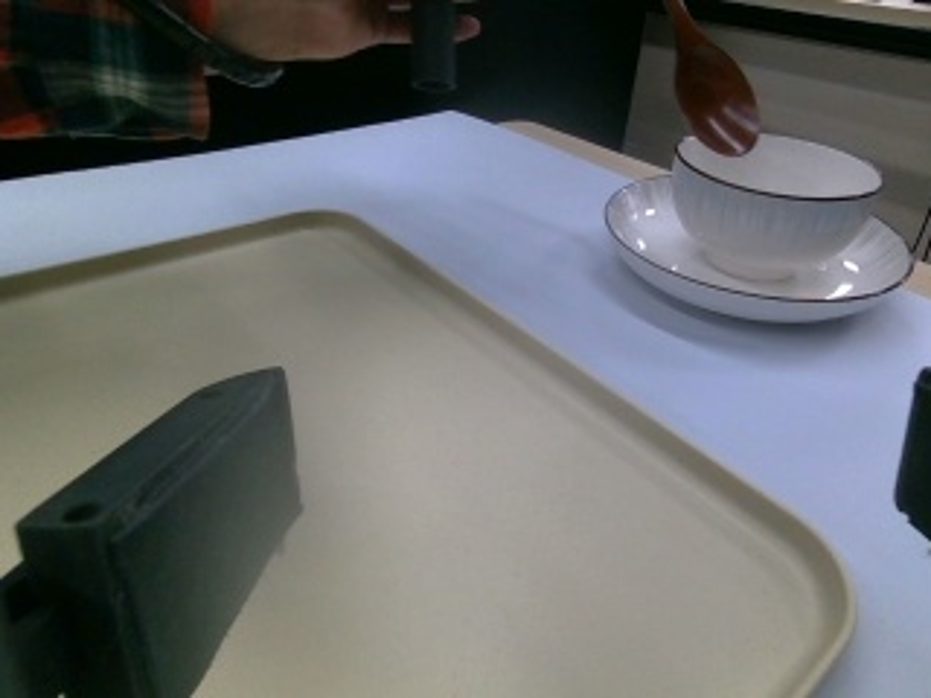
| true width of the white bowl at <775, 205> | 0.10 m. |
| the tray at <530, 554> z-depth | 0.21 m. |
